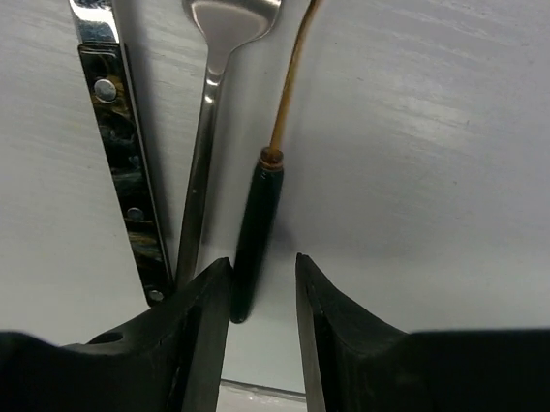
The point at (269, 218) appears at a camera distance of 6 inches.
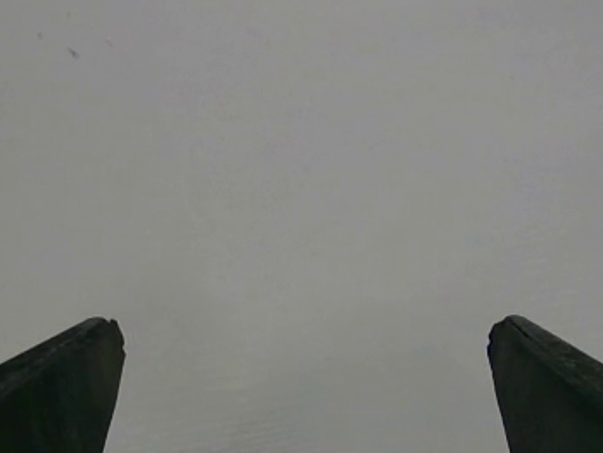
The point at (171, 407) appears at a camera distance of 10 inches.
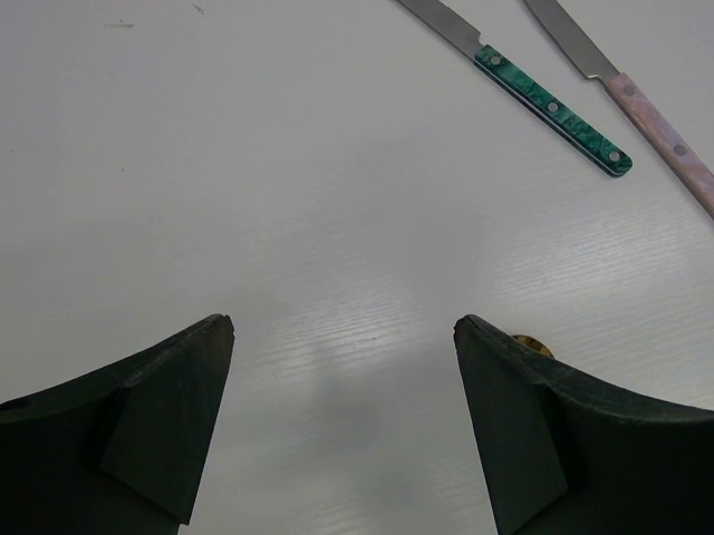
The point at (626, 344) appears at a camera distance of 9 inches.
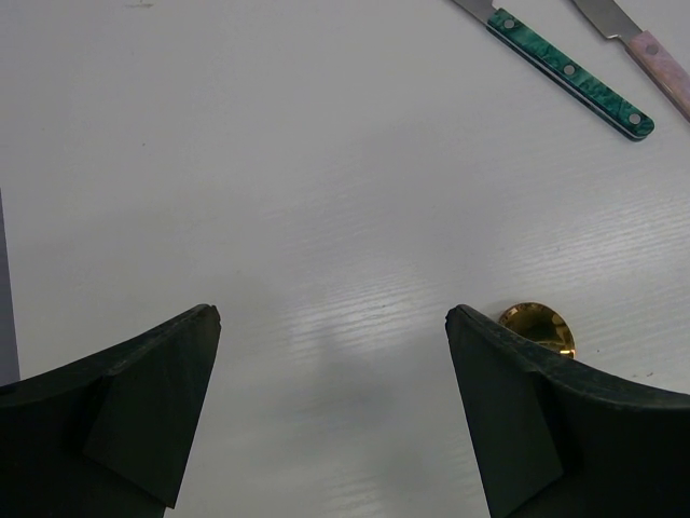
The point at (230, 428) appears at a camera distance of 10 inches.
